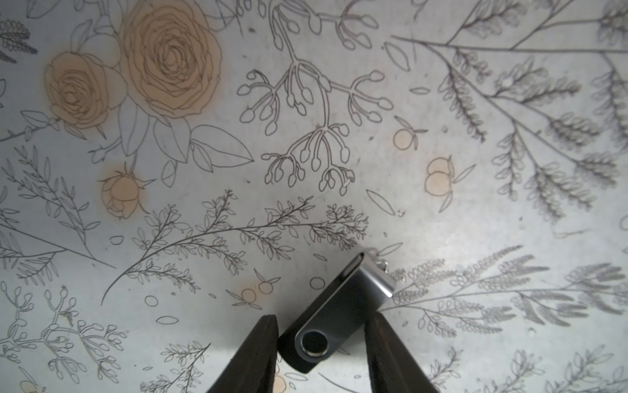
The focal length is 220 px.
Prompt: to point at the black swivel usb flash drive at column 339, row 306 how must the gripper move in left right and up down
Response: 0.8 centimeters right and 1.5 centimeters up.

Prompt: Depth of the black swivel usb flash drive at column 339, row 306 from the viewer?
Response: Maybe 8.5 centimeters.

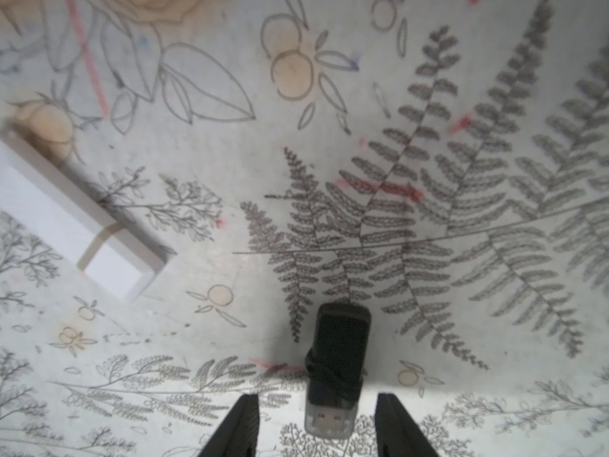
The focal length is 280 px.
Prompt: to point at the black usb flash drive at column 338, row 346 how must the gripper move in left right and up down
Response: 0.6 centimeters right and 1.9 centimeters up.

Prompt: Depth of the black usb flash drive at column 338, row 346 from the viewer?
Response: Maybe 9.3 centimeters.

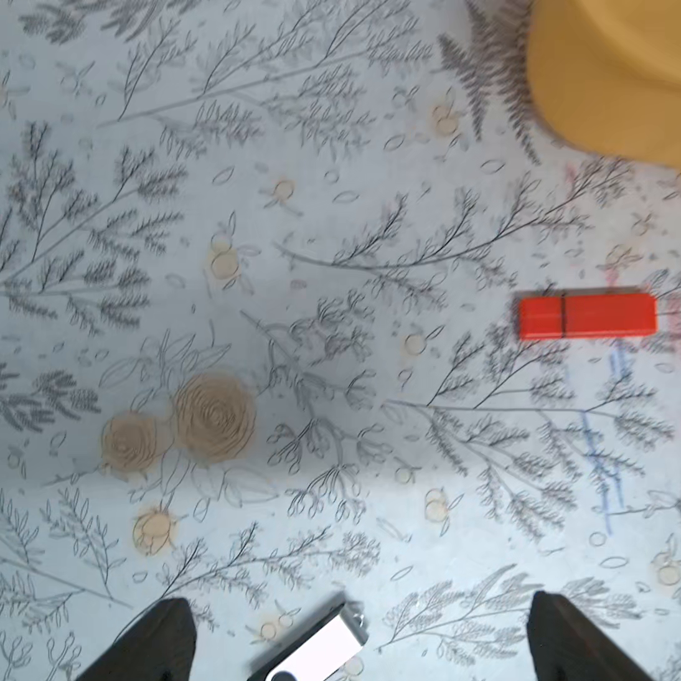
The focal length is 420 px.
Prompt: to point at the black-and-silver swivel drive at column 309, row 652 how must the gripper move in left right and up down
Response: 1.9 centimeters left and 9.0 centimeters down.

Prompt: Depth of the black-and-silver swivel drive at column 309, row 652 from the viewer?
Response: Maybe 17.8 centimeters.

